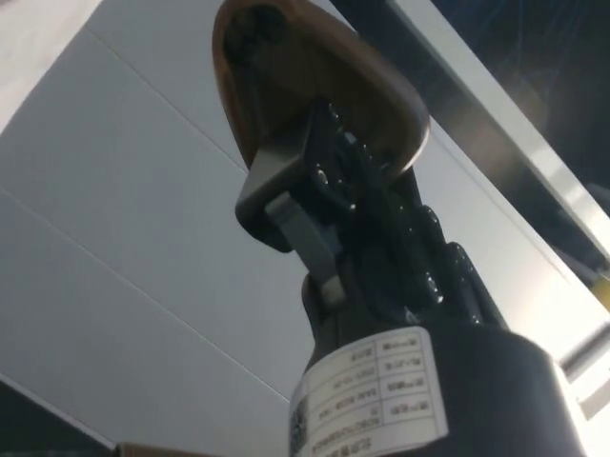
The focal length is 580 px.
Has the spot at [559, 18] got more than 6 m of space between it and the camera? Write 1 for yes and 0 for no. 0
From this vantage point, how far off is the spot at [549, 207]? 2.88 m.
Quick one: how much further out is the spot at [509, 28] than the spot at [52, 417]? 1.05 m.
What's the 3D distance the spot at [559, 18] to the spot at [85, 352]? 2.48 m.
How far is the spot at [85, 352] from where the picture was taken? 1.58 m.
How far away from the viewer does the spot at [143, 334] sit? 1.60 m.
Can you measure the spot at [509, 28] to the spot at [52, 417]? 2.44 m.
